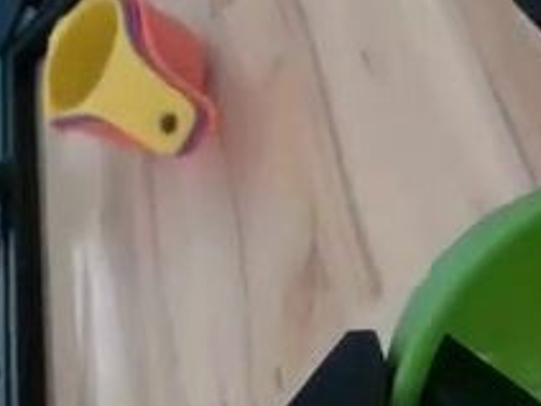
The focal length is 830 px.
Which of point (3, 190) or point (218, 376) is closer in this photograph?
point (218, 376)

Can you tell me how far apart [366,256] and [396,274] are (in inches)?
0.79

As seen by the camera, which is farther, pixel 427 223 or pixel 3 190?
pixel 3 190

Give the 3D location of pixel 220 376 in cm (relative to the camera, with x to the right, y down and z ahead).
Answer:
(-2.4, 8.5, 40.6)

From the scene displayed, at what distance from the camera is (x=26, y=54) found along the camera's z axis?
0.653 metres

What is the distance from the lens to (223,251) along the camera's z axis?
1.422ft

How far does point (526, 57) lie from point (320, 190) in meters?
0.115

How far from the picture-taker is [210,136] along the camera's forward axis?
472mm

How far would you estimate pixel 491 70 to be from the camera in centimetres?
34.1

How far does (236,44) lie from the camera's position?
48.1 cm

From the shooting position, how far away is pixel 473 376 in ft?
0.288

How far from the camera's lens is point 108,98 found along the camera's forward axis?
1.446ft

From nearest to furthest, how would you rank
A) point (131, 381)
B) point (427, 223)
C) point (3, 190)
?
point (427, 223) < point (131, 381) < point (3, 190)

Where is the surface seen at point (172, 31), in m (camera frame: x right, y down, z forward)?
(-0.054, -0.095, 0.468)

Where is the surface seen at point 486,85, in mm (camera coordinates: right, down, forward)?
(90, -49, 340)

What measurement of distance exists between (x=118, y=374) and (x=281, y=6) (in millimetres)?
224

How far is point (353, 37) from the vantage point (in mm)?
409

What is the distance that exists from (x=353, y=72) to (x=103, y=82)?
5.21 inches

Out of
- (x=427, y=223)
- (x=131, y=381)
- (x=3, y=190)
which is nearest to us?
(x=427, y=223)

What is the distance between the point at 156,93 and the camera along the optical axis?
1.455ft

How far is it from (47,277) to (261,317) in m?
0.216

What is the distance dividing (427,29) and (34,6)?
0.376 metres

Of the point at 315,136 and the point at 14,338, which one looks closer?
the point at 315,136
